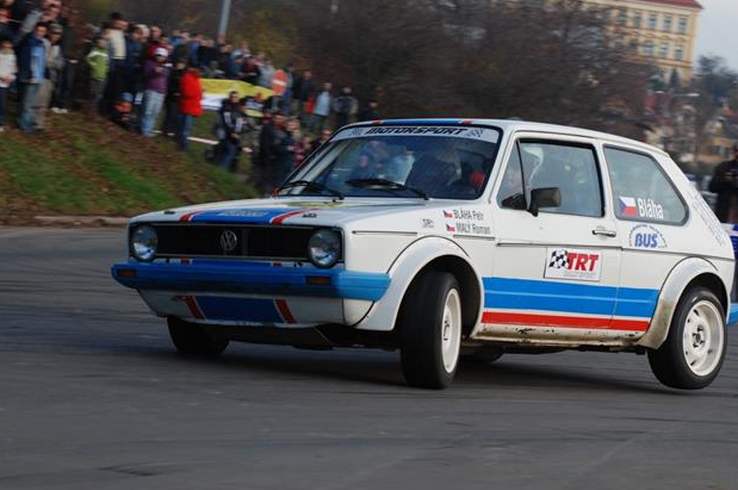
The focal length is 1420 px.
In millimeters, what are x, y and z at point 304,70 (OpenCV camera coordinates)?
(-1704, -4607, 37639)

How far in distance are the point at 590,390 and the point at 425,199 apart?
193cm

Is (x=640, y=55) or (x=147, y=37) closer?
(x=147, y=37)

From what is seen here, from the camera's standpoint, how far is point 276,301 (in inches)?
309

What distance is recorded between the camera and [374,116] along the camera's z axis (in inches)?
1293

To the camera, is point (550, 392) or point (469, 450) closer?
point (469, 450)

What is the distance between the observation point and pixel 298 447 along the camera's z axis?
6168mm

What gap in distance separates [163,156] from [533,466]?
20.3 metres

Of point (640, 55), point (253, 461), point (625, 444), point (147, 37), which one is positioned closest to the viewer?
point (253, 461)

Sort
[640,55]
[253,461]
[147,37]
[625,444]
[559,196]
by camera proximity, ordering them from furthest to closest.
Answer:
[640,55] > [147,37] > [559,196] > [625,444] > [253,461]

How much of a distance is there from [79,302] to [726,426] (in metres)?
6.17

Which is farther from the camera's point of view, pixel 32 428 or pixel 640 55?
pixel 640 55

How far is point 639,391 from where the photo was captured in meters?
9.65

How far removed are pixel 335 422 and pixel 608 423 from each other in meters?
1.79

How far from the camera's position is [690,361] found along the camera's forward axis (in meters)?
9.72

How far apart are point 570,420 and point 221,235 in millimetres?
2208

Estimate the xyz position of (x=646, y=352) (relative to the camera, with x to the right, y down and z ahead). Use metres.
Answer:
(1.90, 0.73, 9.73)

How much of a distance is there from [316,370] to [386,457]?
2.79 meters

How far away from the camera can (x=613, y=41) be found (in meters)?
41.6

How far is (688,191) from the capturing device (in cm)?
1011

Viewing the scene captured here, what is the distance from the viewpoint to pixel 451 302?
26.9 ft

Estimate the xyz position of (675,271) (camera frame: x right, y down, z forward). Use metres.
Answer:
(2.07, 0.18, 9.58)

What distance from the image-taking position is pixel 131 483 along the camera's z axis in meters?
5.26
